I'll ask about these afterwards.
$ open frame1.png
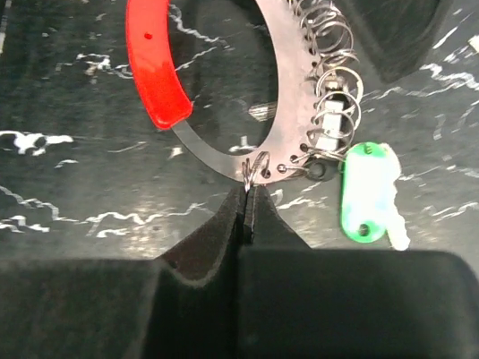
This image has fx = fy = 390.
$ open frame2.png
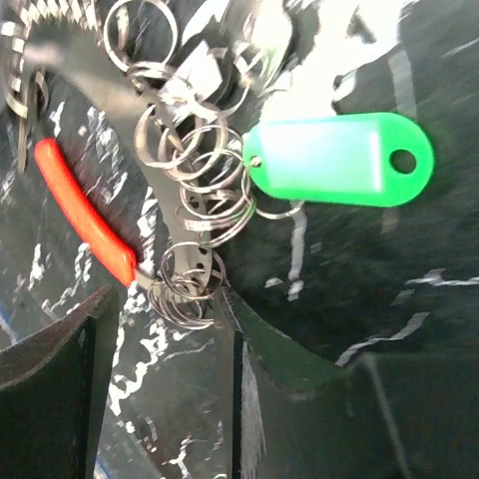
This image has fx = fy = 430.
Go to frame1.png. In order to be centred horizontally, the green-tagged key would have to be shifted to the left.
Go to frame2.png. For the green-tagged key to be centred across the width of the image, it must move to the left.
